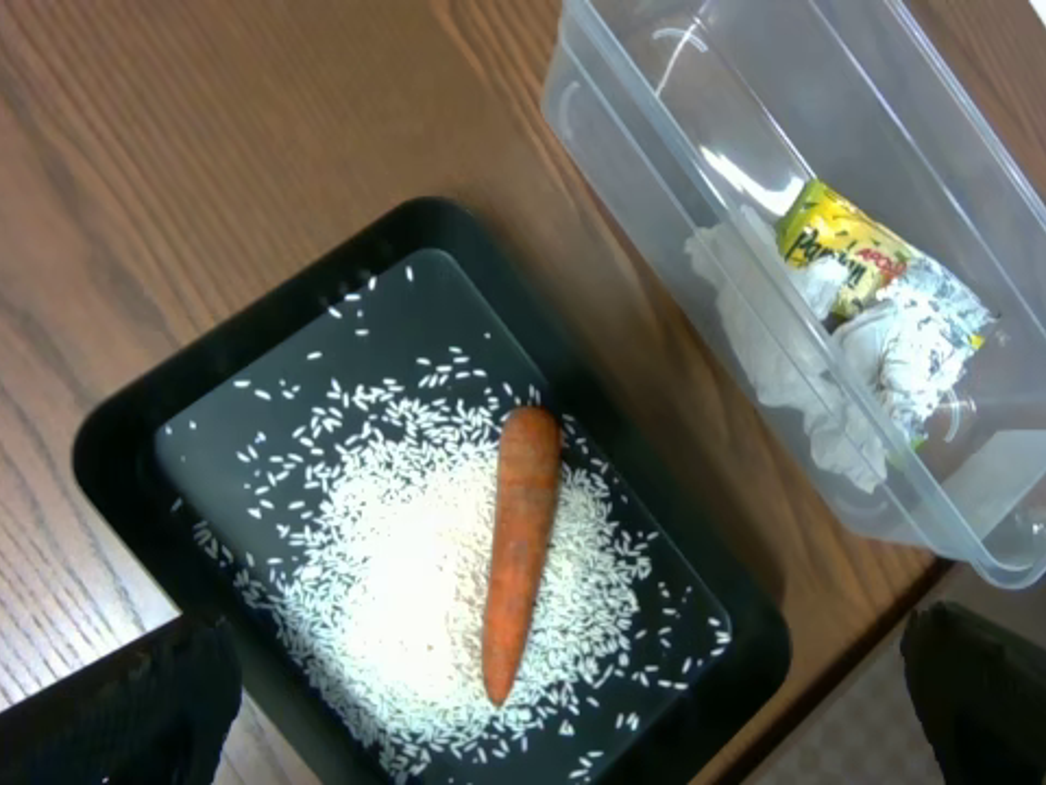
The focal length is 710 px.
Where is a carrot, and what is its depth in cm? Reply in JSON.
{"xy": [530, 439], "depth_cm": 31.2}
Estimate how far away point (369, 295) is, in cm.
32.6
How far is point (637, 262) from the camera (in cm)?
36.6
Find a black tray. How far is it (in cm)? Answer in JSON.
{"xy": [428, 236], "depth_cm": 33.0}
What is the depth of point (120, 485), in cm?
28.7
